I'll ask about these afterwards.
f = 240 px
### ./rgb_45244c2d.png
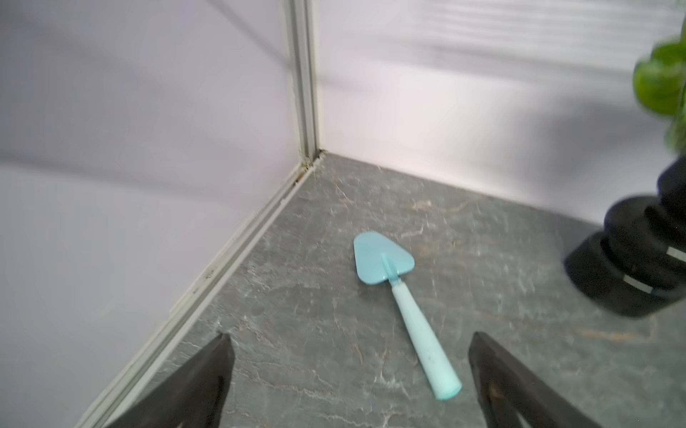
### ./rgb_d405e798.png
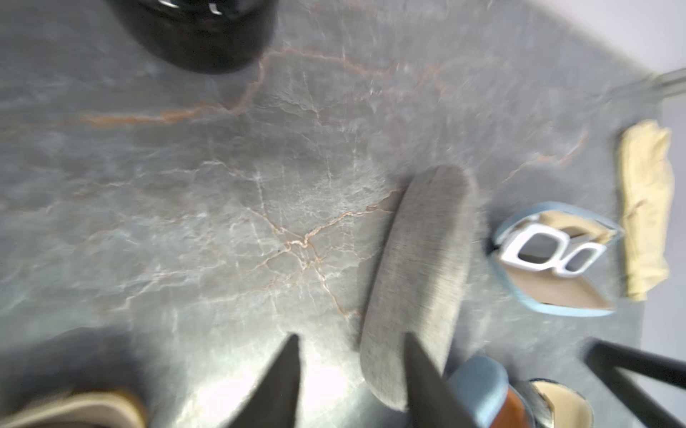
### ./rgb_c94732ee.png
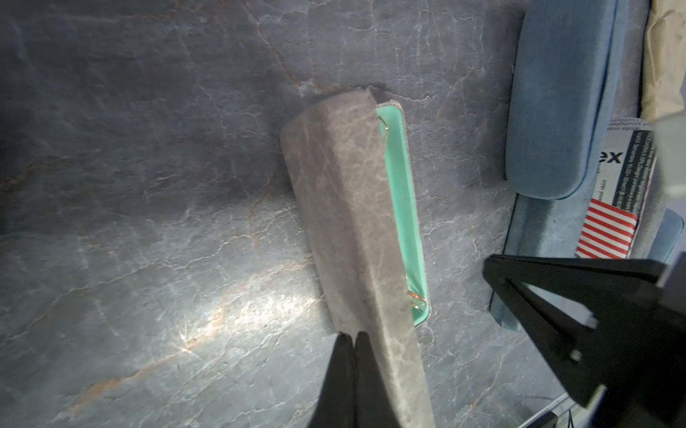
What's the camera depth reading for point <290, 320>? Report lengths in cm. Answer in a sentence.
Its depth is about 16.6 centimeters.
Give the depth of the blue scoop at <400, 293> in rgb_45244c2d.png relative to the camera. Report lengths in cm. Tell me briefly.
Depth: 27.1 centimeters.
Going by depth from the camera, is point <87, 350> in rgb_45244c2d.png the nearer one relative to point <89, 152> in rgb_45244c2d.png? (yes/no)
No.
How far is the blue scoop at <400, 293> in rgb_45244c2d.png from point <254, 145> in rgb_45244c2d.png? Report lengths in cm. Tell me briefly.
Around 30.4 centimeters.
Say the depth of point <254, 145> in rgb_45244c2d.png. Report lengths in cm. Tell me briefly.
Roughly 38.9 centimeters from the viewpoint.
